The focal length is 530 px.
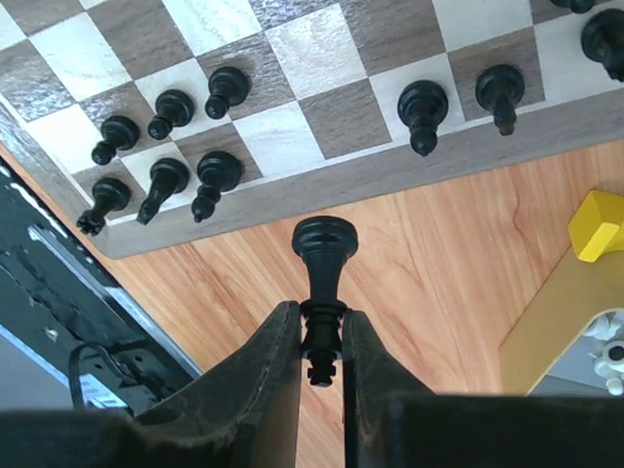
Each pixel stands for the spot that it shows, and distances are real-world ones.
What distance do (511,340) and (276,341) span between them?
243mm

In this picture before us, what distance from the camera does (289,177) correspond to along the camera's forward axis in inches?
9.54

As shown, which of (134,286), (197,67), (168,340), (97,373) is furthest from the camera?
(97,373)

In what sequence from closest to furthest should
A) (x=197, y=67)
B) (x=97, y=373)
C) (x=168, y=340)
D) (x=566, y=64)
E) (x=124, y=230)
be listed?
(x=566, y=64) < (x=197, y=67) < (x=124, y=230) < (x=168, y=340) < (x=97, y=373)

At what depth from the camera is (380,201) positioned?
0.273 meters

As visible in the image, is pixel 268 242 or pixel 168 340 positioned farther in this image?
pixel 168 340

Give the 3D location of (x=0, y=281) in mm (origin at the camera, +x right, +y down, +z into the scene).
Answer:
(-210, 32, 366)

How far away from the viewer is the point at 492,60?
19.1 cm

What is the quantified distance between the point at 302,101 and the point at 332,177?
0.126 ft

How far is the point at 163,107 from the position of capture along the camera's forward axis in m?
0.220

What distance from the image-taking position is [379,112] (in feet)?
0.699

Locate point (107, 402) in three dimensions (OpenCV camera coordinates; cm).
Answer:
(-17.0, 14.0, 44.5)

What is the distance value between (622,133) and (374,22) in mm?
105

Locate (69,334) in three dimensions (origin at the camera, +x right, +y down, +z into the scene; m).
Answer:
(-0.175, 0.073, 0.391)

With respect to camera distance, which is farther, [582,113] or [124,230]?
[124,230]

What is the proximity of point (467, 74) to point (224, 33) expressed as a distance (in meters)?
0.092

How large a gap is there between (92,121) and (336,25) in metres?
0.118

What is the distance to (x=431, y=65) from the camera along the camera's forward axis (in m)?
0.197

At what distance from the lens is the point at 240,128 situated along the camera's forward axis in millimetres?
230

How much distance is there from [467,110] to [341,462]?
14.46 inches

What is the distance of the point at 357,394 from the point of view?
8.4 centimetres

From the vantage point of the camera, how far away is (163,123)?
0.211m
